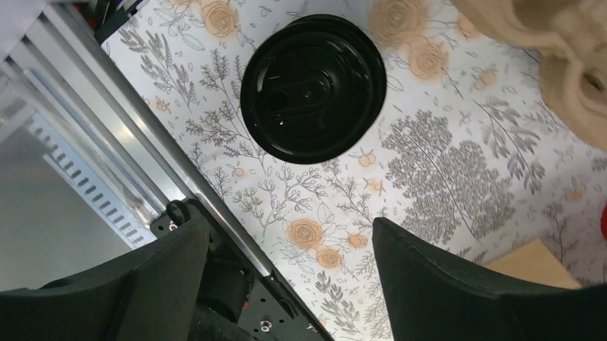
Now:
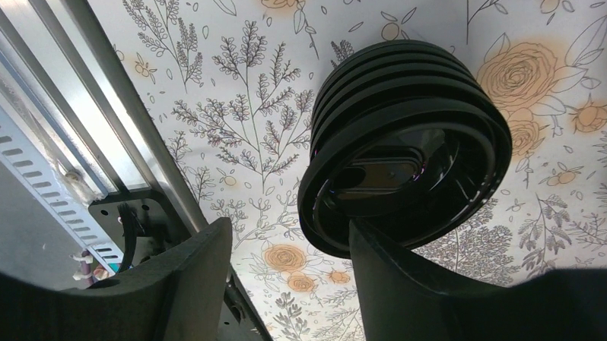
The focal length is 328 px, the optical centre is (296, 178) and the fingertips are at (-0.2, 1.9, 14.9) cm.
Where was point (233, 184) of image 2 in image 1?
[242, 174]
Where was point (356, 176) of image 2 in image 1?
[281, 99]
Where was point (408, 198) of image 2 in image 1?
[340, 114]
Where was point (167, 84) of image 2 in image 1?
[178, 111]
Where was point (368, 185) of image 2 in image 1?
[296, 104]
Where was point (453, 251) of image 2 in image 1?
[440, 180]
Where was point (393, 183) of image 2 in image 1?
[316, 100]
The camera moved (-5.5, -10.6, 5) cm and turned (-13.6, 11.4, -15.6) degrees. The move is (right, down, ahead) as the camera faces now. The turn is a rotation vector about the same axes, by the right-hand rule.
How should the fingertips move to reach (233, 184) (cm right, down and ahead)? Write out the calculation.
In image 1: (242, 174)
Lens distortion: small
With the camera's turn undone = (242, 174) rotated by (13.6, -11.4, 15.6) degrees = (183, 67)
Shift in y = 67 − 184 = -117 px
Pixels from centre = 67 − 178 = -111 px
Depth = (focal length × move down − pixels from centre × move ahead) ÷ shift = (328 × (-10.6) − (-111) × 5) ÷ (-117) = (-3476.8 − (-555)) ÷ (-117) = -2921.8 ÷ (-117) = 25.0 cm
Right of the camera = (x − centre x) × depth ÷ focal length = (233 − 296) × 25.0 ÷ 328 = -4.8 cm
Down from the camera = (y − centre y) × depth ÷ focal length = (184 − 178) × 25.0 ÷ 328 = 0.5 cm
Offset = (right, down, depth) − fingertips = (-4.8, 0.5, 25.0) − (-0.2, 1.9, 14.9) = (-4.6, -1.4, 10.1) cm
Would the fingertips close on that exact spot? no
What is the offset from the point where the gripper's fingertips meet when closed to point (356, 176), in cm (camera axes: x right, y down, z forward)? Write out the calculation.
In image 1: (281, 99)
Lens distortion: small
With the camera's turn undone = (281, 99) rotated by (13.6, -11.4, 15.6) degrees = (246, -3)
Shift in y = -3 − 176 = -179 px
Pixels from centre = -3 − 178 = -181 px
Depth = (focal length × move down − pixels from centre × move ahead) ÷ shift = (328 × (-10.6) − (-181) × 5) ÷ (-179) = (-3476.8 − (-905)) ÷ (-179) = -2571.8 ÷ (-179) = 14.4 cm
Right of the camera = (x − centre x) × depth ÷ focal length = (356 − 296) × 14.4 ÷ 328 = 2.6 cm
Down from the camera = (y − centre y) × depth ÷ focal length = (176 − 178) × 14.4 ÷ 328 = -0.1 cm
Offset = (right, down, depth) − fingertips = (2.6, -0.1, 14.4) − (-0.2, 1.9, 14.9) = (2.8, -2.0, -0.5) cm
Would the fingertips close on that exact spot? maybe
